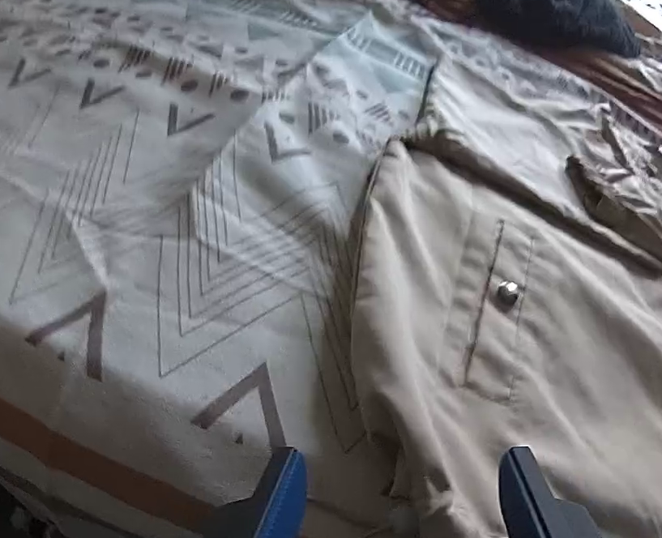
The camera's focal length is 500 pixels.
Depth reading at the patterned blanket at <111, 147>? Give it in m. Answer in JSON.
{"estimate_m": 0.298}
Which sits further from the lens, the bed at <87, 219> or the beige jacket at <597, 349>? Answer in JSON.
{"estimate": "beige jacket"}
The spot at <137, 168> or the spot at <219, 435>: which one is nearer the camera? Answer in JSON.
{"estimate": "spot at <219, 435>"}
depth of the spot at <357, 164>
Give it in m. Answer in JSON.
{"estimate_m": 0.354}
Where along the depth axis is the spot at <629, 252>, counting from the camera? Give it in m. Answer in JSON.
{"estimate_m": 0.410}
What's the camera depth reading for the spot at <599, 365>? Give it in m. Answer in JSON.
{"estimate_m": 0.277}
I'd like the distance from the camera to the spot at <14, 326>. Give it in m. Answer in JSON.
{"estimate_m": 0.183}
